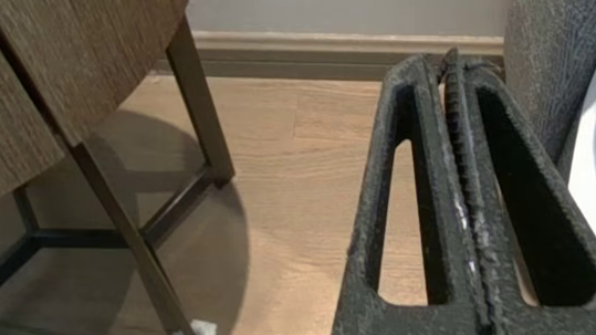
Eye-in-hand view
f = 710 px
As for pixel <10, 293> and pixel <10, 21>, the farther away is pixel <10, 293>.
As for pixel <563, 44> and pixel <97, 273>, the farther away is pixel <97, 273>.
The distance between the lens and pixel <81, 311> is eight hundred ninety-one millimetres.
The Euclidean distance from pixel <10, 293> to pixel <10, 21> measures six hundred forty-five millimetres.
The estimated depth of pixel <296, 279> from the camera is eight hundred ninety-one millimetres.
